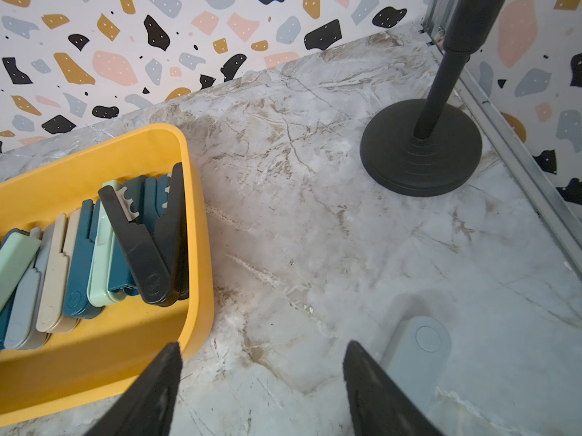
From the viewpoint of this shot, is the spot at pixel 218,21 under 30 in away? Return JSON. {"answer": true}
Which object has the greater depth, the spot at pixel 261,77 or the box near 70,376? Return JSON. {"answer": "spot at pixel 261,77"}
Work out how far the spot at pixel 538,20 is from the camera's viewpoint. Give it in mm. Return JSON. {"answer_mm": 288}
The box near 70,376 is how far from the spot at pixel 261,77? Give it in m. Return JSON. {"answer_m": 0.434}
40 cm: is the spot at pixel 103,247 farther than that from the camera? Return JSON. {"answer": false}
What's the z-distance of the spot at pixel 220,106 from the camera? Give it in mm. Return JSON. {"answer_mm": 368}
